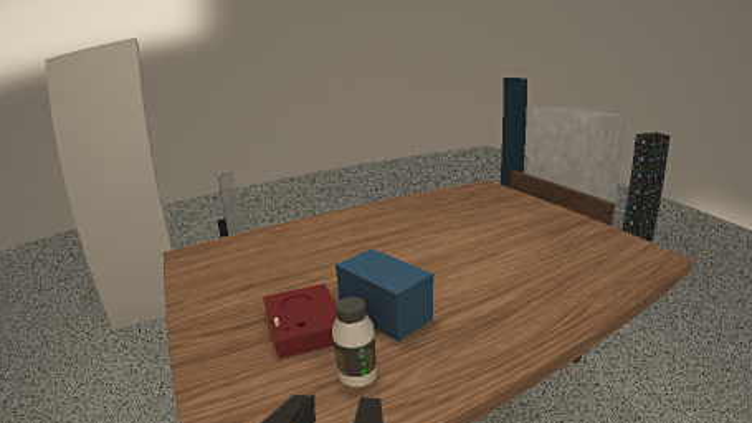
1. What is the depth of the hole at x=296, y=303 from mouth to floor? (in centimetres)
About 0.4 centimetres.
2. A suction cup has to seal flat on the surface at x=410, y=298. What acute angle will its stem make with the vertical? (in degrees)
About 89°.
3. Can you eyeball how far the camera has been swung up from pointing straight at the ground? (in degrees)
About 70°.
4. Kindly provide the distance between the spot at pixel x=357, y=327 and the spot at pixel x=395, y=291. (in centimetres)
About 8.6 centimetres.
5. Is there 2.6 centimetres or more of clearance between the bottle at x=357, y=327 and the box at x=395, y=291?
Yes.
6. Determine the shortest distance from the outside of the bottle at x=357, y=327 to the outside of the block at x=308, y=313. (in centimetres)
About 3.9 centimetres.
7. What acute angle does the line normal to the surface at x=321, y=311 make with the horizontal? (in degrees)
About 89°.
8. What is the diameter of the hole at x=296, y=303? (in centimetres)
About 4.4 centimetres.
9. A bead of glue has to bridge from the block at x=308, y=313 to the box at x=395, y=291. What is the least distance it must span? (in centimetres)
About 1.1 centimetres.
